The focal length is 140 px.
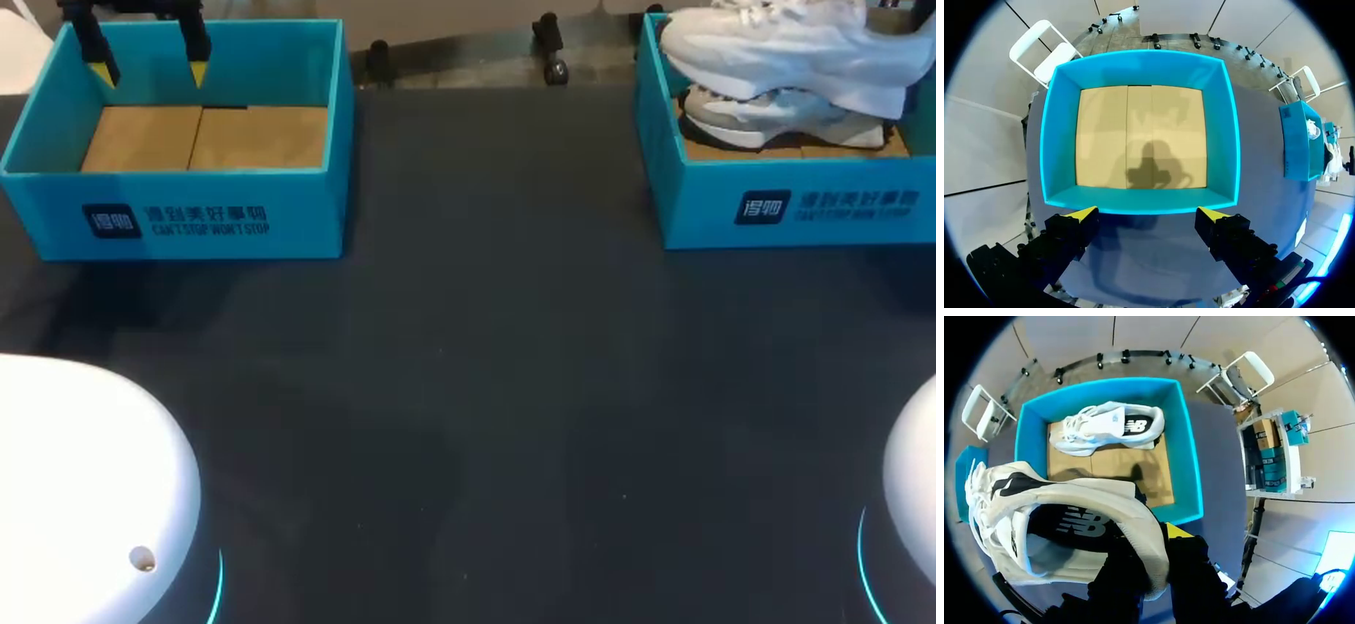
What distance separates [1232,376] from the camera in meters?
0.919

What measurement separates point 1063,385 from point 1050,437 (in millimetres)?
1381

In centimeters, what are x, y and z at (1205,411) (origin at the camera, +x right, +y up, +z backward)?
(16.9, 22.5, -42.9)

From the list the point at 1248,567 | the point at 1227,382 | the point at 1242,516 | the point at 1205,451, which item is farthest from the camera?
the point at 1248,567

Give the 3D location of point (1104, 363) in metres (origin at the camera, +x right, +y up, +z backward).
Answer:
(-0.624, 1.287, -1.084)

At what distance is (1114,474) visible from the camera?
1.111 ft

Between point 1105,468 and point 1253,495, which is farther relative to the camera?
point 1253,495

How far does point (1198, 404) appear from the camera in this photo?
1.390 feet

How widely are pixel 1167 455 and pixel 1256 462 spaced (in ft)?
4.136

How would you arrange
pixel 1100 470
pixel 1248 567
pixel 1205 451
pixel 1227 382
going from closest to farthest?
1. pixel 1100 470
2. pixel 1205 451
3. pixel 1227 382
4. pixel 1248 567

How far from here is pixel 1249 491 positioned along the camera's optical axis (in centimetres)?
120.3

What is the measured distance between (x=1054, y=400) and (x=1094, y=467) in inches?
7.97

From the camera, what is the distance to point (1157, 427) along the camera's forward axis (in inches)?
10.33

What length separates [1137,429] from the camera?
1.032 ft

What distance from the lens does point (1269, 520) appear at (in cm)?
126.2

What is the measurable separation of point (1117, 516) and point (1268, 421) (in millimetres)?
1467

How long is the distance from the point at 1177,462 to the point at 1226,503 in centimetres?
26.1

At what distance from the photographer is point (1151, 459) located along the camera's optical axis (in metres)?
0.365

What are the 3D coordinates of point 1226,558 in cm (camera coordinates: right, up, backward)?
(28.3, -35.0, -42.8)

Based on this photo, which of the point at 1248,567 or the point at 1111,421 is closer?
the point at 1111,421

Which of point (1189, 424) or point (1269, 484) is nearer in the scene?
point (1189, 424)

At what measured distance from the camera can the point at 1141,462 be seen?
1.175 ft

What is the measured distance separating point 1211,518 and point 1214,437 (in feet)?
0.898
